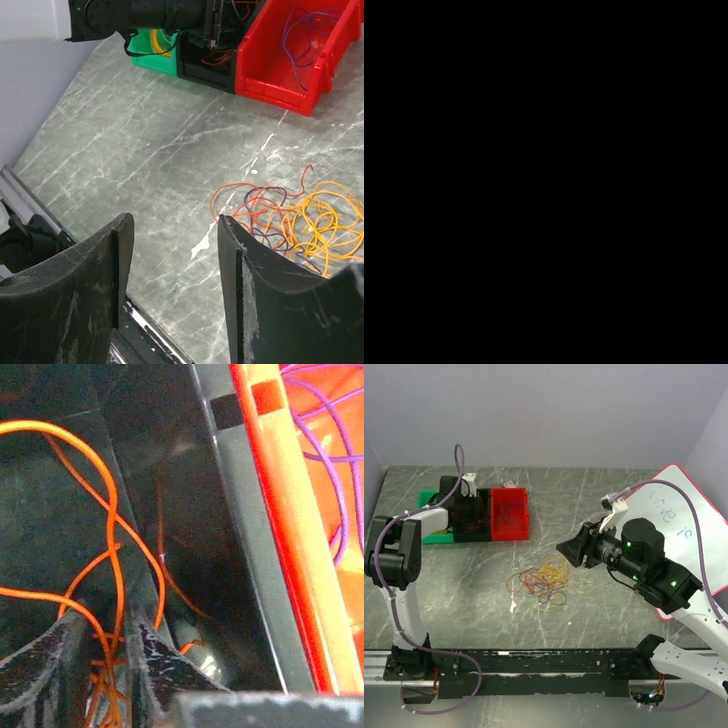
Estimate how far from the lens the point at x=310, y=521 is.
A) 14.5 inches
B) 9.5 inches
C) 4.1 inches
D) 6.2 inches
C
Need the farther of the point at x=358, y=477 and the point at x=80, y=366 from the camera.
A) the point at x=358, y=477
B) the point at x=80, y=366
A
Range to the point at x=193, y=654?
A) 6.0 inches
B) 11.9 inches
A
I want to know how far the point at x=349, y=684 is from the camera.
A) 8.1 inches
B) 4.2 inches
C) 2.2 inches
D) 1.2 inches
B
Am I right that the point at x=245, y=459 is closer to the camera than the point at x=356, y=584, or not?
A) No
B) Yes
B
